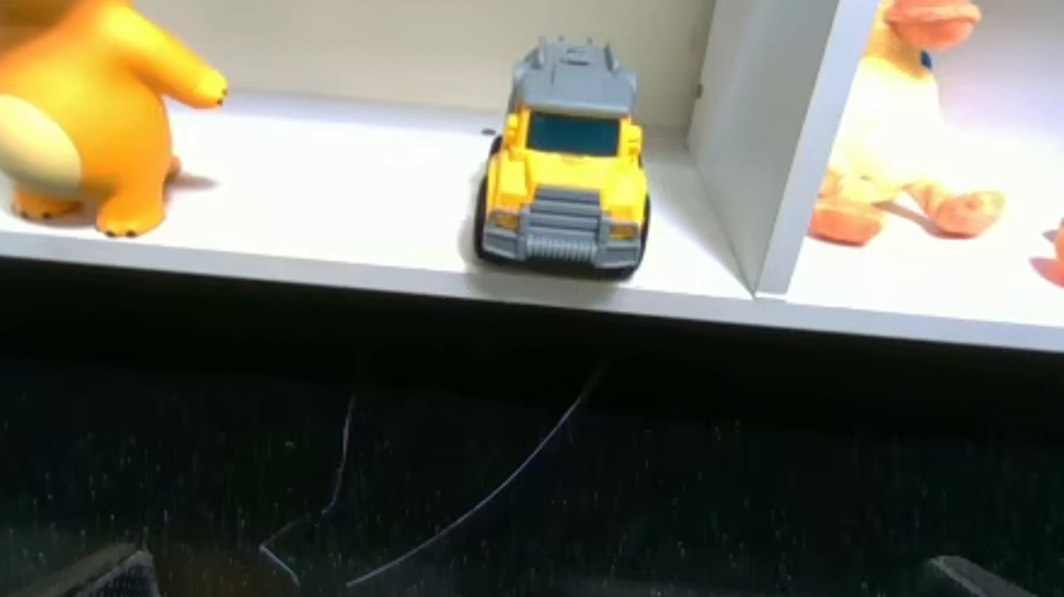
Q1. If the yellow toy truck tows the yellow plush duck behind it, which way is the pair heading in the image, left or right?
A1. left

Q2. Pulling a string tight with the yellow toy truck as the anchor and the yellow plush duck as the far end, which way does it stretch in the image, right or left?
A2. right

